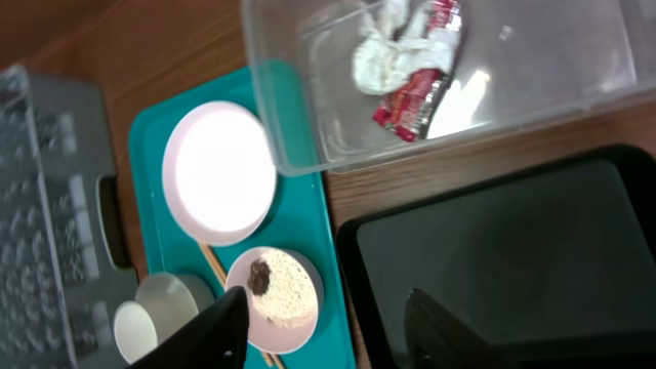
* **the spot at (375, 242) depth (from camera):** 0.370 metres
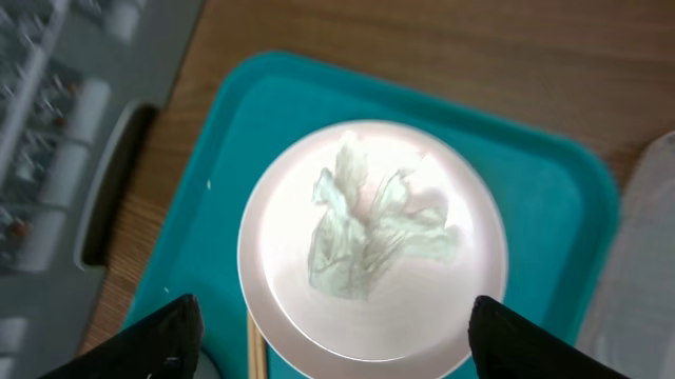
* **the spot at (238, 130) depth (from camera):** 0.294 metres
